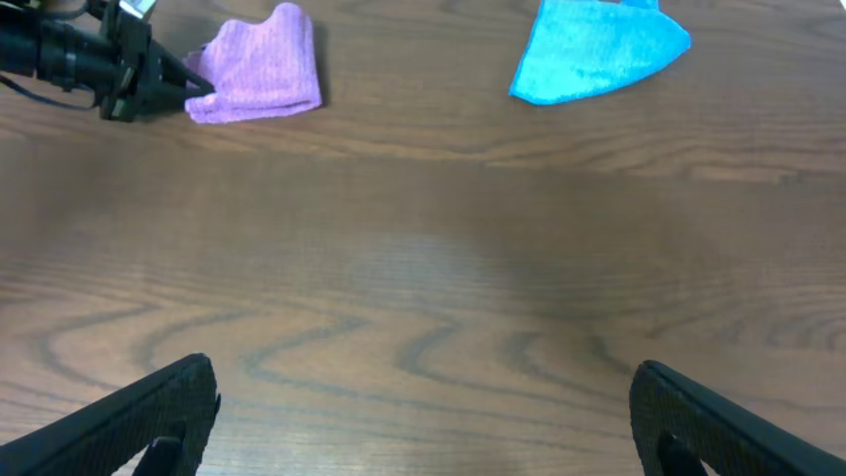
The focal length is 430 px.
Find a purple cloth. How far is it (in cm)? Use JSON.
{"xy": [257, 60], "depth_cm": 48.5}
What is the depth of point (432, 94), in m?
0.510
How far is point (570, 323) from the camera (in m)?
0.393
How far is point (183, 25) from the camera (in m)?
0.556
